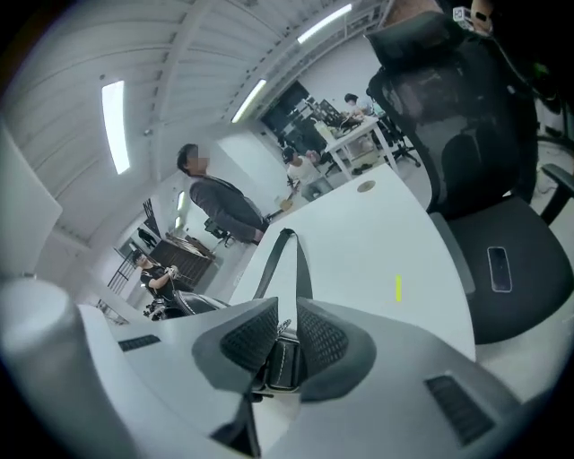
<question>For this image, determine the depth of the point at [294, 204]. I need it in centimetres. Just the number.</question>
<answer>316.0</answer>
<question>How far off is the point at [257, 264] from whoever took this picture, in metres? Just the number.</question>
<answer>0.513</answer>
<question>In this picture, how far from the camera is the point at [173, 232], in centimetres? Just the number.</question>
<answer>485.4</answer>
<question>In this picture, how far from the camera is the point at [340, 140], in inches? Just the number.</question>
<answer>45.0</answer>
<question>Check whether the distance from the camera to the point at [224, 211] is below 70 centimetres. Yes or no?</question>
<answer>No</answer>
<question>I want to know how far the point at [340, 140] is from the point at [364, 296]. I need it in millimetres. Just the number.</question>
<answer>1478</answer>
